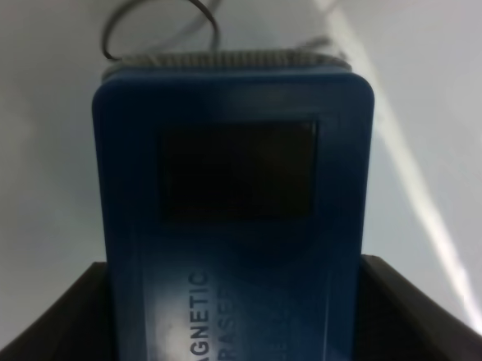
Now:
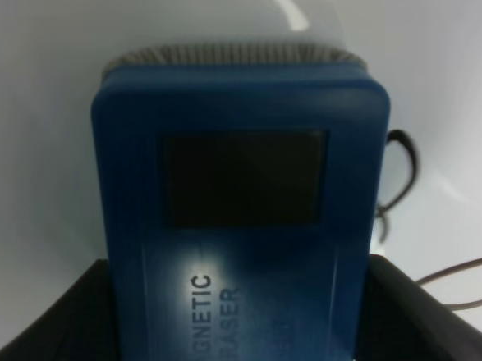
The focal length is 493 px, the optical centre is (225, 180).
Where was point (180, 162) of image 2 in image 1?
moved
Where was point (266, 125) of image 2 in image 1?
moved
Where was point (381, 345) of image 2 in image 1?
on the gripper
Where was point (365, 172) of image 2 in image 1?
moved
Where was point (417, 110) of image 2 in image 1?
out of view
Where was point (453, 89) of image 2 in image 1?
out of view
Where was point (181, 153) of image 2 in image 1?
moved
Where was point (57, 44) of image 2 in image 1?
out of view
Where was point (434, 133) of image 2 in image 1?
out of view
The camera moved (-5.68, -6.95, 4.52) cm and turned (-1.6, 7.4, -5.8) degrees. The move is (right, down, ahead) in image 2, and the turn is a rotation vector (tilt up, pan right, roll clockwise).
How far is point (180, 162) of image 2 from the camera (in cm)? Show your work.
In image 1: it moved, so can't triangulate
Estimated depth ≈ 9.2 cm
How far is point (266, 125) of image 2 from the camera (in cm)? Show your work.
In image 1: it moved, so can't triangulate
Estimated depth ≈ 9.0 cm
